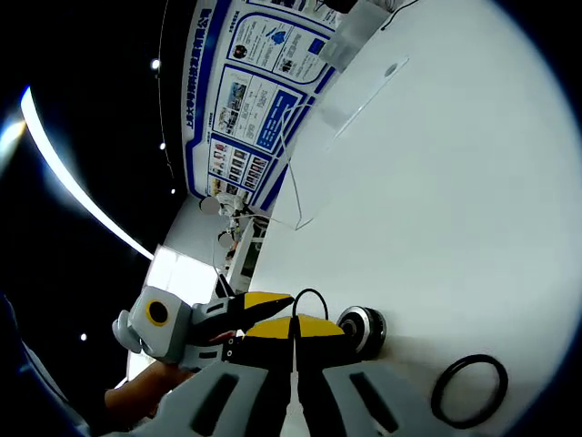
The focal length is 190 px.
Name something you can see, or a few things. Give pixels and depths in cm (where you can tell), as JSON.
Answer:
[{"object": "wheel", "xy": [363, 330], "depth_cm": 11.2}, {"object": "loose ring", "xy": [468, 391]}]

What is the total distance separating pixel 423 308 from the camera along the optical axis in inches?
3.71

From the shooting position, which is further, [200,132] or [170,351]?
[200,132]

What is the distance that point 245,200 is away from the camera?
4155mm

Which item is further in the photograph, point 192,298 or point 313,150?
point 192,298

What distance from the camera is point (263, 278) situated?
53.0 centimetres

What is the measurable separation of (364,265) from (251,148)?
2.991m

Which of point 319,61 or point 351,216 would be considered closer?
point 351,216

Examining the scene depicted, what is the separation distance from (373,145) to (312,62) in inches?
78.43

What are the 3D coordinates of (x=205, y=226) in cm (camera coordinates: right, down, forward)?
(-212.2, 1.6, 427.0)

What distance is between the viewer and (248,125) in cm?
237.6

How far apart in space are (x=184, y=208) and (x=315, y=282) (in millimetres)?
4897

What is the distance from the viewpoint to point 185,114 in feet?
7.345

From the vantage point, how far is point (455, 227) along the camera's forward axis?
9.3 cm

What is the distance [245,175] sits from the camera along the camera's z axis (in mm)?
3396

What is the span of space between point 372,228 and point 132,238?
3630 millimetres

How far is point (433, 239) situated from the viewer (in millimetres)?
108

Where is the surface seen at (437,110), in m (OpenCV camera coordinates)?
(0.142, -0.114, 0.125)
